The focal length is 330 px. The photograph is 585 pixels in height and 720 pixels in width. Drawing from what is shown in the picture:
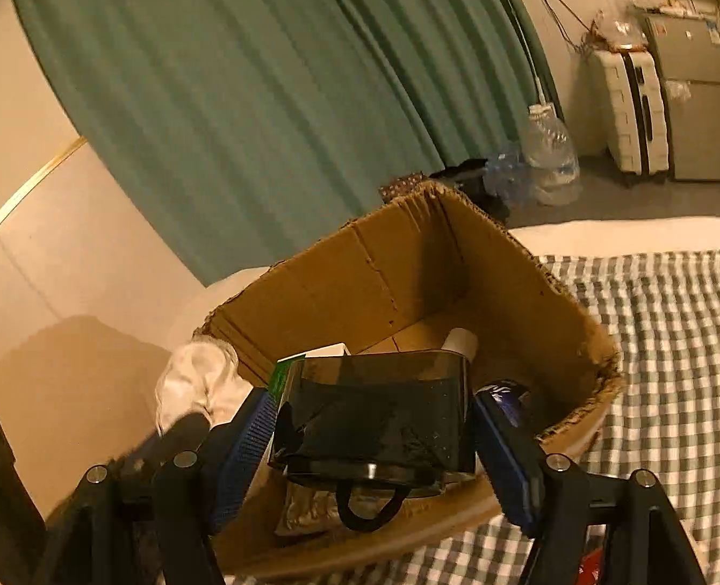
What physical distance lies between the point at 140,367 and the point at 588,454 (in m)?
0.602

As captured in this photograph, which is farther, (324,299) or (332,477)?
(324,299)

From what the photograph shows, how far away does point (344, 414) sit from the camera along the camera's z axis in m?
0.098

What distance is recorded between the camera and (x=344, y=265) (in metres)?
0.304

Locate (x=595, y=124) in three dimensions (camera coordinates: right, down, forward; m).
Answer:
(1.248, -0.921, 1.265)

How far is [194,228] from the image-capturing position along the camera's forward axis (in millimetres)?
871

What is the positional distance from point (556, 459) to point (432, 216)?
0.807 feet

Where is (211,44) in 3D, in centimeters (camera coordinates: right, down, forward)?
(-53.1, -87.9, 83.4)

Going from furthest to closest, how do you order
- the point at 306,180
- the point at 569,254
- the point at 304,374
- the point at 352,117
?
the point at 352,117
the point at 306,180
the point at 569,254
the point at 304,374

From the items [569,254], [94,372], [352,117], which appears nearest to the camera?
[569,254]

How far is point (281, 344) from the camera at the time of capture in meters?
0.335

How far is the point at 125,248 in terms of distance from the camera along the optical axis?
25.50 inches

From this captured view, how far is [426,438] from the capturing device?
91 millimetres

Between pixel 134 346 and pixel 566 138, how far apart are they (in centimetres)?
157.8

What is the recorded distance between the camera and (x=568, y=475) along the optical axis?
0.199ft

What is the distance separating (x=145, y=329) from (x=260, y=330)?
1.781 ft

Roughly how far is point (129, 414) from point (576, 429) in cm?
53.3

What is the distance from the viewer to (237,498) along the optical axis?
2.86 inches

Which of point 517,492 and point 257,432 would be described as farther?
point 257,432

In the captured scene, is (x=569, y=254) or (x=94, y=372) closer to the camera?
(x=569, y=254)

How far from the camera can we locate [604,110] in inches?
40.88

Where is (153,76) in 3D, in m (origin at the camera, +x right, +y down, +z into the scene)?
(-0.641, -0.669, 0.702)

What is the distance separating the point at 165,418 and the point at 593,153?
2075mm
